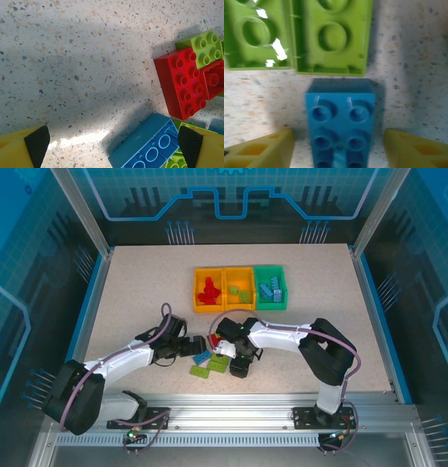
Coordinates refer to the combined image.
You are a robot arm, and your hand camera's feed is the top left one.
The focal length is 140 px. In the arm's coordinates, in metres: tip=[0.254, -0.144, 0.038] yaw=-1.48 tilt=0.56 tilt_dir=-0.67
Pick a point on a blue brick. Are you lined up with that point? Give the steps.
Blue brick: at (147, 147)
Spot straight below the gripper: (101, 120)
Gap right in the image ≈ 0.036 m
Gap up in the image ≈ -0.023 m
Image right, in the arm's axes = (cos(yaw), sin(yaw)) = (cos(-1.48), sin(-1.48)) = (0.091, -0.996)
Image up, in the arm's axes = (-sin(yaw), cos(yaw)) = (0.996, 0.091)
Move = gap right · image right + gap up · image up = 0.036 · (0.091, -0.996) + (-0.023) · (0.996, 0.091) = (-0.020, -0.038) m
New position = tip + move = (0.254, -0.144) + (-0.020, -0.038) = (0.234, -0.182) m
Length of the move = √((-0.020)² + (-0.038)²) = 0.043 m
Lined up (within 0.02 m)? 0.043 ≥ 0.02, so no
